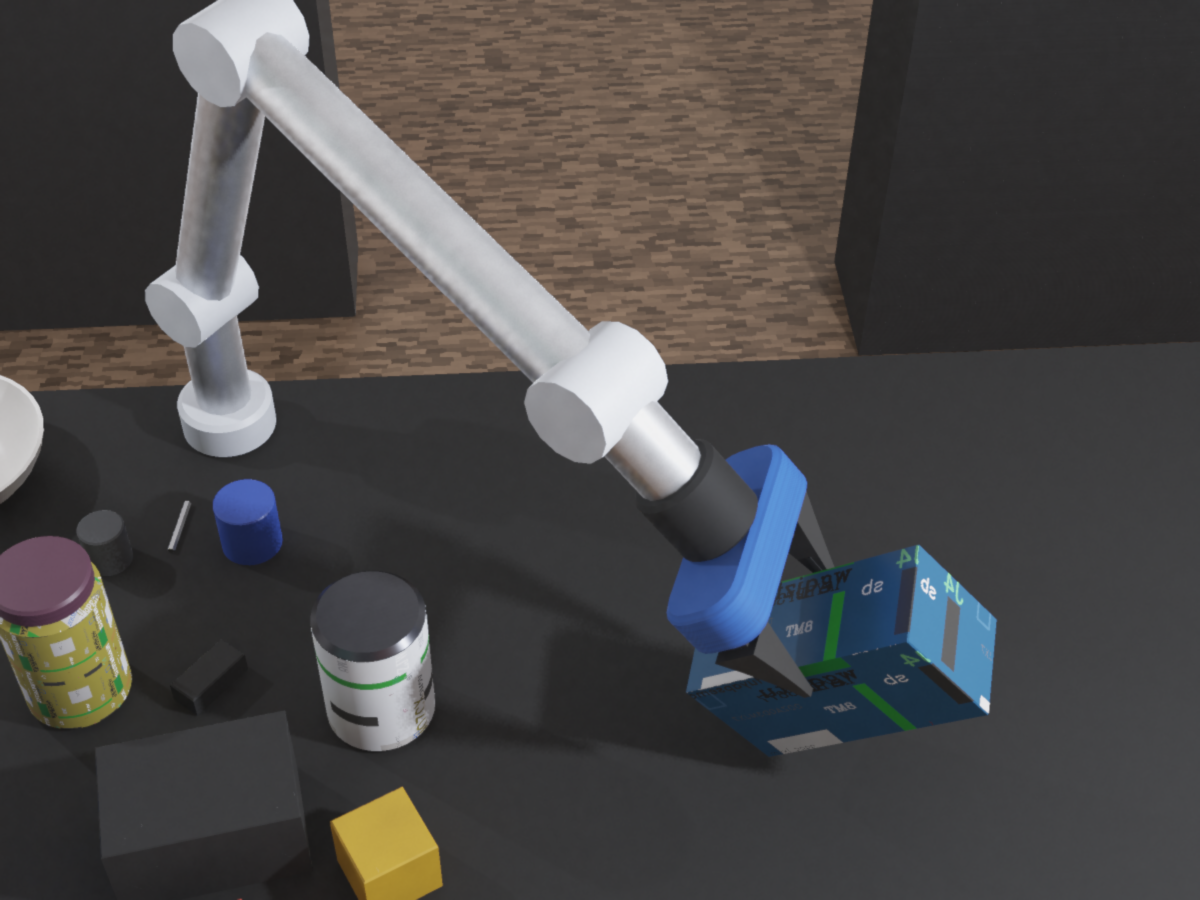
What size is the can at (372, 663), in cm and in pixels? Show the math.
Physical size ≈ 12.5 cm
Edge pixels: (363, 571), (381, 750)
Size in the image = √((381 − 363)² + (750 − 571)²) = 180 px
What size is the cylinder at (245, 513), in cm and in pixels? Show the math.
Physical size ≈ 6.2 cm
Edge pixels: (238, 481), (257, 563)
Size in the image = √((257 − 238)² + (563 − 481)²) = 84 px
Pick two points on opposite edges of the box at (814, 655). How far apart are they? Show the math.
Physical size ≈ 19.4 cm
Edge pixels: (688, 680), (995, 621)
Size in the image = √((995 − 688)² + (680 − 621)²) = 313 px
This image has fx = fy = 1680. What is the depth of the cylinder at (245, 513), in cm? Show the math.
Depth = focal length × physical size ÷ size in the image = 1680 × 6.2 ÷ 84 = 124.0 cm
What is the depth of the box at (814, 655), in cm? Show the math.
Depth = focal length × physical size ÷ size in the image = 1680 × 19.4 ÷ 313 = 104.1 cm
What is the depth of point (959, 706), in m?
1.00
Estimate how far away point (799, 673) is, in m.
1.00
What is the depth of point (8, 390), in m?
1.32
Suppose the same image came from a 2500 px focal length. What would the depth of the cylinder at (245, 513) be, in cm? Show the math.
Depth = focal length × physical size ÷ size in the image = 2500 × 6.2 ÷ 84 = 184.5 cm
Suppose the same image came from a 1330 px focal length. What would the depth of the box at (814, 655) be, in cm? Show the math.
Depth = focal length × physical size ÷ size in the image = 1330 × 19.4 ÷ 313 = 82.4 cm
